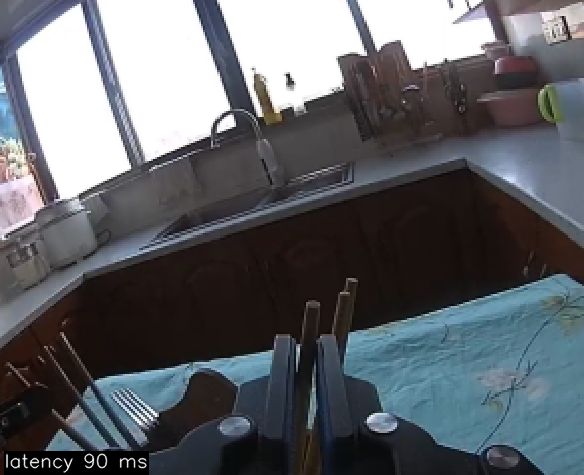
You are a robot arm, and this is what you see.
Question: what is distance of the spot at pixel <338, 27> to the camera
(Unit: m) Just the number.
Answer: 1.66

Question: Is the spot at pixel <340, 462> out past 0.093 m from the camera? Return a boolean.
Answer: False

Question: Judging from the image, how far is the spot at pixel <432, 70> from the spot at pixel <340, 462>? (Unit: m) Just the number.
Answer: 1.54

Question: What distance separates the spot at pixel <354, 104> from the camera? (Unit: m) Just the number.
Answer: 1.41

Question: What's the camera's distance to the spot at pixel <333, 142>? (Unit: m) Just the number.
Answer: 1.65

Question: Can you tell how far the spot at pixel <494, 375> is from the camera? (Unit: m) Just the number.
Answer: 0.35

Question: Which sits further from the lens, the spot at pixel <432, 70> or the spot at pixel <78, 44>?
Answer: spot at pixel <78, 44>

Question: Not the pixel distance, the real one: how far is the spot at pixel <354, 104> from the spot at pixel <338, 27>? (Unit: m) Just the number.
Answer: 0.53

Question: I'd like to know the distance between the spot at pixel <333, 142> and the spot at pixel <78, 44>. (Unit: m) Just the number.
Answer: 1.57

